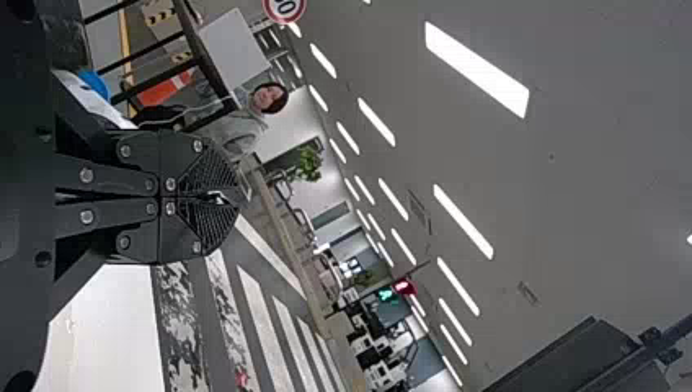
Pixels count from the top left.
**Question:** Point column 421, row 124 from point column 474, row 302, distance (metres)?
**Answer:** 3.357 metres

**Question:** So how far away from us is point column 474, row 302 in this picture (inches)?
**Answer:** 237.6 inches

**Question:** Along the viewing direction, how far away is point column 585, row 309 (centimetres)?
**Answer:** 314.6 centimetres

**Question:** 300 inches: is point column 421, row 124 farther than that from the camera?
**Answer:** No

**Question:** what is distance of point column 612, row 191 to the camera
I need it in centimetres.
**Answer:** 226.0 centimetres

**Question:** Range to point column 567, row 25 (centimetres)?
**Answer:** 202.3 centimetres

